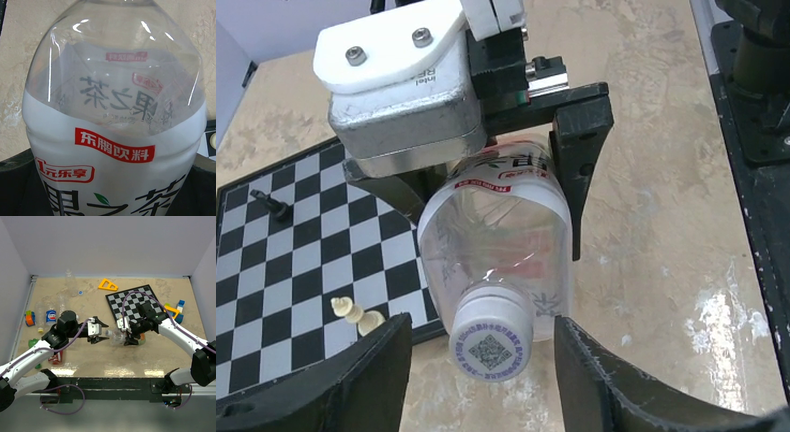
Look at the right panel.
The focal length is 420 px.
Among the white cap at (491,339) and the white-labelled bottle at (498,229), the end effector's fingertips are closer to the white cap.
